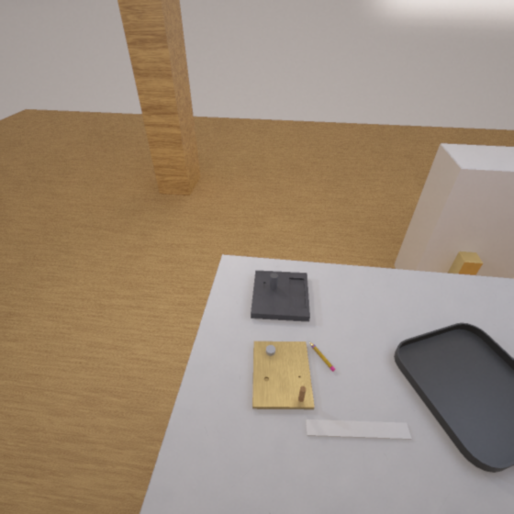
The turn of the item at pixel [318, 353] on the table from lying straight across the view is 59 deg.
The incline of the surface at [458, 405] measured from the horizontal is 0 deg.
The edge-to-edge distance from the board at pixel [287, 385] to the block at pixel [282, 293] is 7.1 cm.
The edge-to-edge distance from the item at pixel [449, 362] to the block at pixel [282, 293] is 22.1 cm.
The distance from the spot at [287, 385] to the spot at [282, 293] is 27.1 cm.
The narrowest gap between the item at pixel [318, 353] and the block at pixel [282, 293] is 6.6 cm.
